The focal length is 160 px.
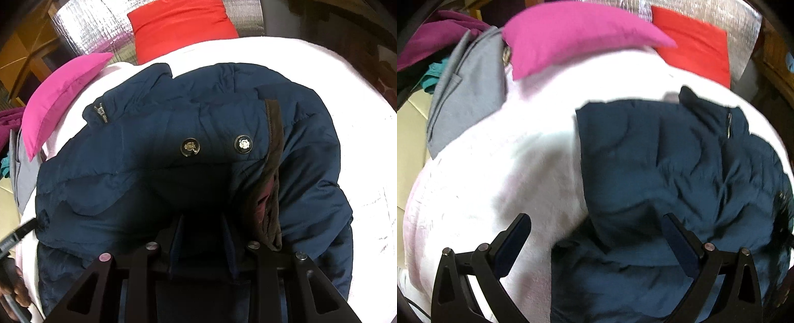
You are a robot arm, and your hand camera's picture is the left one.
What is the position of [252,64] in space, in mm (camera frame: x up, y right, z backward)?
(130, 70, -172)

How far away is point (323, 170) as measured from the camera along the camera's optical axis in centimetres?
10.5

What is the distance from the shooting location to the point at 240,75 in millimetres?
171

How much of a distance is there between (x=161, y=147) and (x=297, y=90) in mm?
156

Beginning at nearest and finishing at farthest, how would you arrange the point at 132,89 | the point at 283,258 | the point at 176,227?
1. the point at 283,258
2. the point at 176,227
3. the point at 132,89

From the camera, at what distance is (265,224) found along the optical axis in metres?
0.10

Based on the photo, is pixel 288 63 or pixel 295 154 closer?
pixel 295 154

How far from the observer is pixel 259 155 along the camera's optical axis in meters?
0.13

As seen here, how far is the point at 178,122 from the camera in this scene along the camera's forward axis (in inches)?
5.63

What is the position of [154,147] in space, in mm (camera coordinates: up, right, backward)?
(13, -41, -143)

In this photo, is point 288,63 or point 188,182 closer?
point 188,182

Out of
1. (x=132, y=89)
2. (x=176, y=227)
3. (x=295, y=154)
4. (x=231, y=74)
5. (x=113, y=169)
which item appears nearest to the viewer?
(x=176, y=227)

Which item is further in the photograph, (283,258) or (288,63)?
(288,63)

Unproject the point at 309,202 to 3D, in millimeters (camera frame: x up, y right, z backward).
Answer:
(-32, 91, -103)

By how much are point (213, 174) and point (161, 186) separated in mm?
46

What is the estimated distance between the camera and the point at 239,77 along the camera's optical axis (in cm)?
17.0

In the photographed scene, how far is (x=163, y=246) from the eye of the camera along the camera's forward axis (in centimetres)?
7.9

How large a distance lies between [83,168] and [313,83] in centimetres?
35.2

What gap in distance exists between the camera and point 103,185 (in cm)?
14.8

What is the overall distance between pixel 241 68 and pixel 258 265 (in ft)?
0.67

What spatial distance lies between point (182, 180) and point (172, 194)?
14 millimetres

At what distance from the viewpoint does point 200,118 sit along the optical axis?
5.47 inches

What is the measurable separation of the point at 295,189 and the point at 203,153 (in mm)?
83
